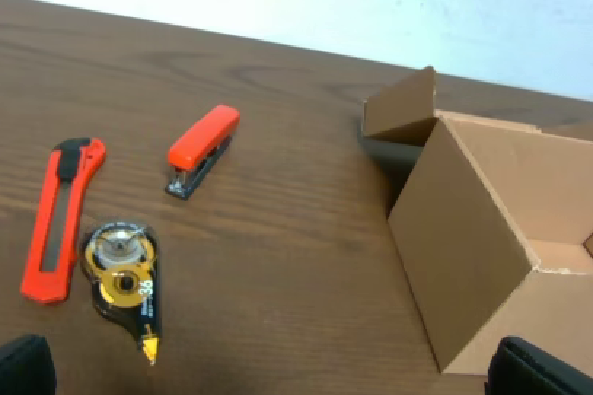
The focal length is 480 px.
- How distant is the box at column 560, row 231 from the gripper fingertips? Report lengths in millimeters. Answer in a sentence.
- Right now, the box is 383 mm from the gripper tips.
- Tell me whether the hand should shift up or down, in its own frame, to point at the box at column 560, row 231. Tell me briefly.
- It's down in the gripper's frame.
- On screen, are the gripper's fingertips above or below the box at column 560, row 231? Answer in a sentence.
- In the shot, the gripper's fingertips are below the box at column 560, row 231.
